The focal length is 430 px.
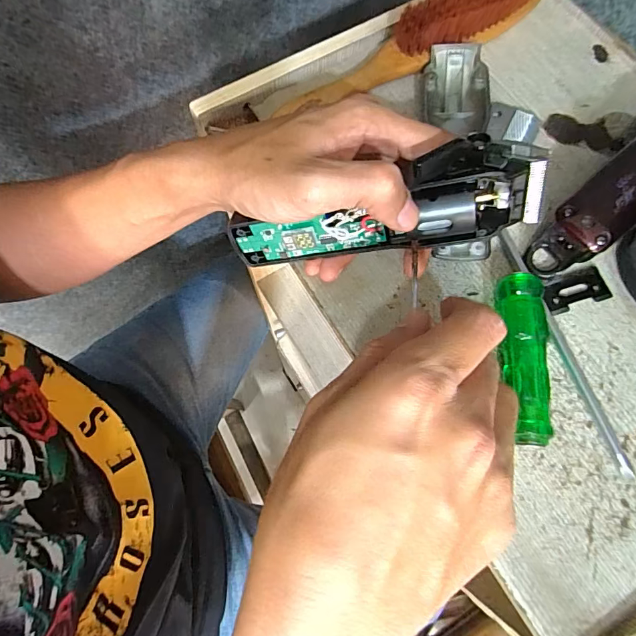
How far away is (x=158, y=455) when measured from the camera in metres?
0.378

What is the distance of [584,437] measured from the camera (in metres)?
0.231

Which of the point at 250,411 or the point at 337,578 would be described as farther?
the point at 250,411

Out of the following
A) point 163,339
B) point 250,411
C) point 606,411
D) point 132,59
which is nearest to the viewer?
point 606,411

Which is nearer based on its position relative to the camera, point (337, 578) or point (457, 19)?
point (337, 578)

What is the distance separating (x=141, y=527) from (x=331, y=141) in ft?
1.044

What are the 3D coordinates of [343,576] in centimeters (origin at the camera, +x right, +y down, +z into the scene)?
(0.8, 8.1, 13.4)

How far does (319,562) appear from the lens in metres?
0.135

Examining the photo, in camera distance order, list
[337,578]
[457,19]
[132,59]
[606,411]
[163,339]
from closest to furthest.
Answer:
[337,578], [606,411], [457,19], [132,59], [163,339]

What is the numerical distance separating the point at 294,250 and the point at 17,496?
21.7 centimetres

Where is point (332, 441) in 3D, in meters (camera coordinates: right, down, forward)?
(0.005, 0.042, 0.146)

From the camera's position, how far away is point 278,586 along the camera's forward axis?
0.138 meters

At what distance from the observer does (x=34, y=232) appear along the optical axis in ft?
0.976

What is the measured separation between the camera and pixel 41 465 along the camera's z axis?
26.8 cm

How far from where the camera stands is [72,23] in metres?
0.412

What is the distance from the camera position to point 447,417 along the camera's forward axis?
0.147 m

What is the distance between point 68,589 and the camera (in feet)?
0.837

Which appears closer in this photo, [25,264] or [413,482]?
[413,482]

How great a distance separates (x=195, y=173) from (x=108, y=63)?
1.132 ft

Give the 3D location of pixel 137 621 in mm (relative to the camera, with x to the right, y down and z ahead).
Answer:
(-135, 227, 320)

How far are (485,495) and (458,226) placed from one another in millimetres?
134

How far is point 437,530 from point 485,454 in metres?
0.030

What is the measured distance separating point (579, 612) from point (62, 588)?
0.910 feet
